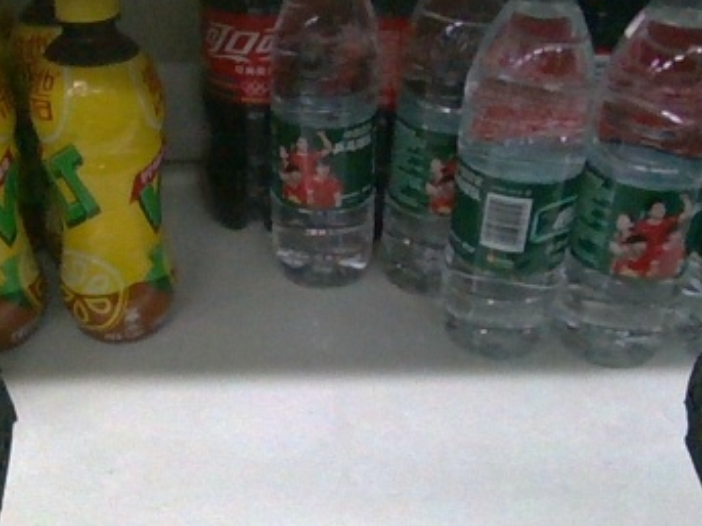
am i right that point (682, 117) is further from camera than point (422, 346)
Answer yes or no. no
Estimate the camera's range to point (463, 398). ~450 millimeters
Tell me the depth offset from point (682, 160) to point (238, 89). ~104 millimeters
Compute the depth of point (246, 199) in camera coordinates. ~558 millimeters
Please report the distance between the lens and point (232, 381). ~450 millimeters
